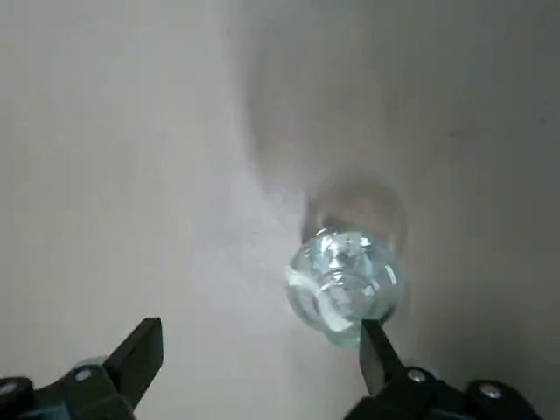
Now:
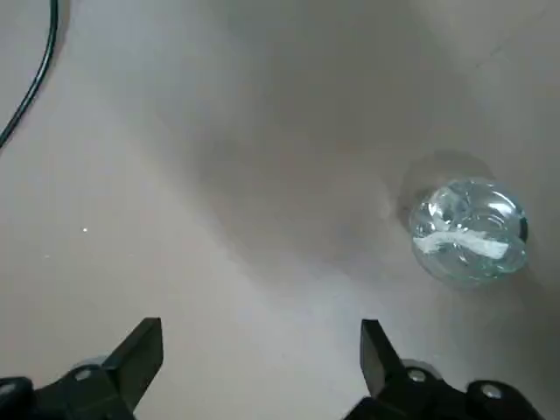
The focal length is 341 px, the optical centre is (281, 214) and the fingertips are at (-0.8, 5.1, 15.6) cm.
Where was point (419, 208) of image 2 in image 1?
[317, 236]
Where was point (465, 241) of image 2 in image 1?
[319, 300]
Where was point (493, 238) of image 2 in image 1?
[345, 311]
